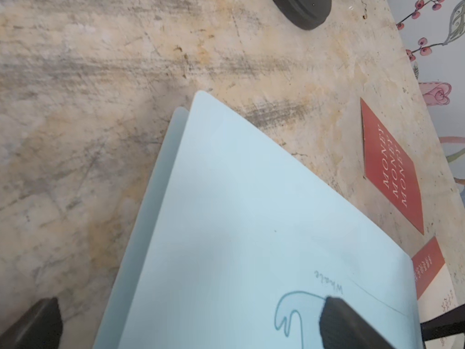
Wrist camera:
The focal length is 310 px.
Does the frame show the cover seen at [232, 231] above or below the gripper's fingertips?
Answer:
Above.
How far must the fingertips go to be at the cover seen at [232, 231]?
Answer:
5.1 centimeters.
